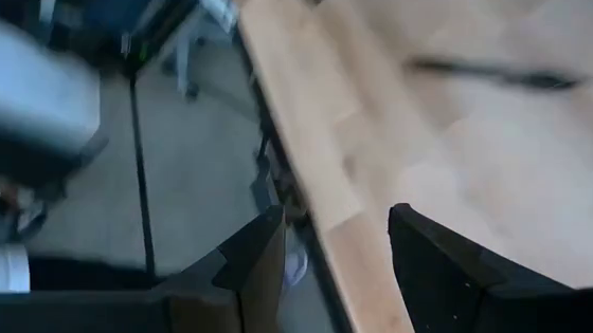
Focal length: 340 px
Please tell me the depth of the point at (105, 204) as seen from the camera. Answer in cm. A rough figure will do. I'd say 221 centimetres.
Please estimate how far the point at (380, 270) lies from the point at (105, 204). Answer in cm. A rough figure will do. About 231 centimetres.
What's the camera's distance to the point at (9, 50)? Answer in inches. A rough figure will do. The point at (9, 50) sits about 89 inches away.
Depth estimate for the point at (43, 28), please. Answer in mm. Somewhere near 548 millimetres.
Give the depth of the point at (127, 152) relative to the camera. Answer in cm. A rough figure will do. About 221 centimetres from the camera.
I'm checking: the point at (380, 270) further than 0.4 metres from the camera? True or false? False.
